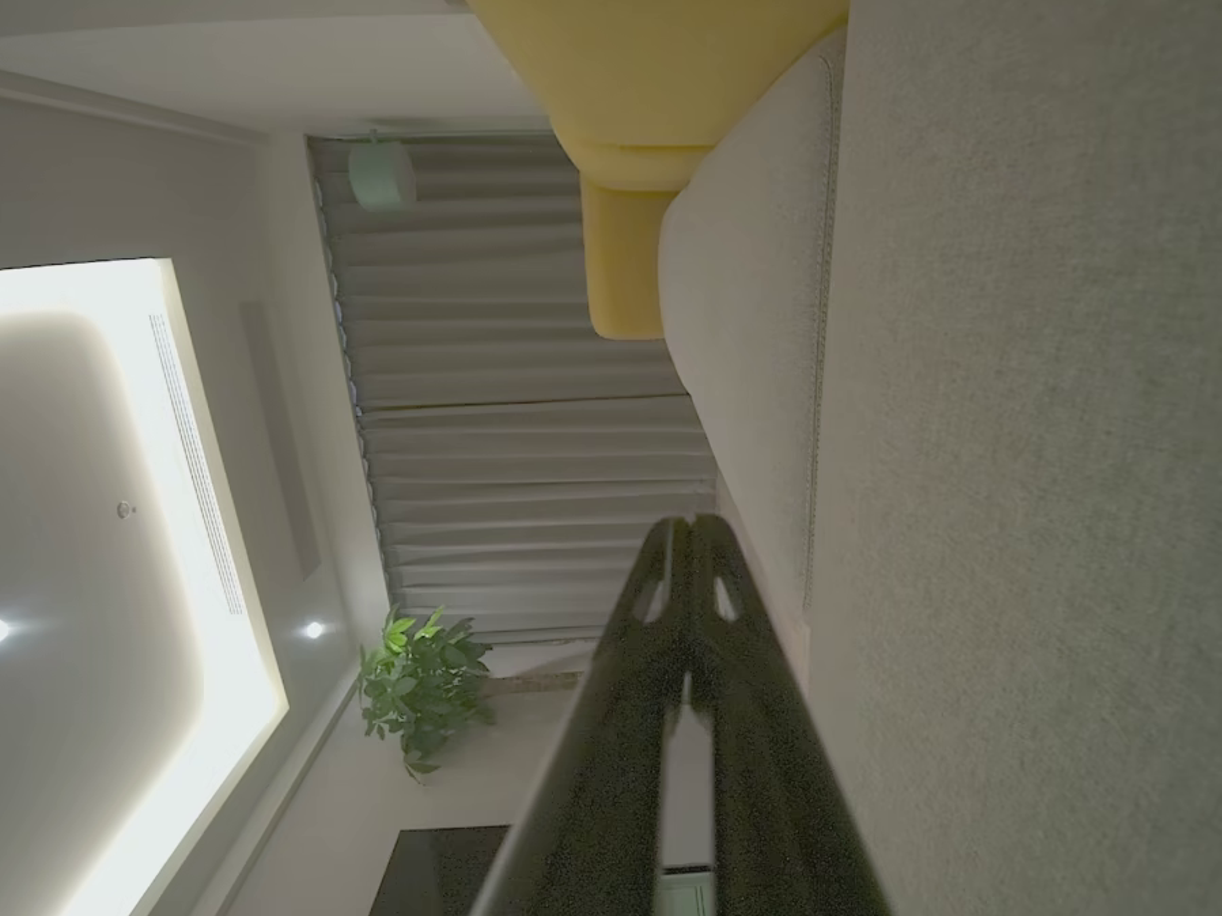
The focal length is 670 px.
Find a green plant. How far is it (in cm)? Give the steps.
Position in the image: (424, 680)
Edges: (365, 733), (473, 638)
Span in the image = sqrt((473 - 365)^2 + (733 - 638)^2) = 144 px
Real span ≈ 72.6 cm
Depth = focal length * real span / span in the image = 670 * 72.6 / 144 = 337.8 cm
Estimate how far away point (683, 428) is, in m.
3.907
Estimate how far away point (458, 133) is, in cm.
330.2
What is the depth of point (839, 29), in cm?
54.0
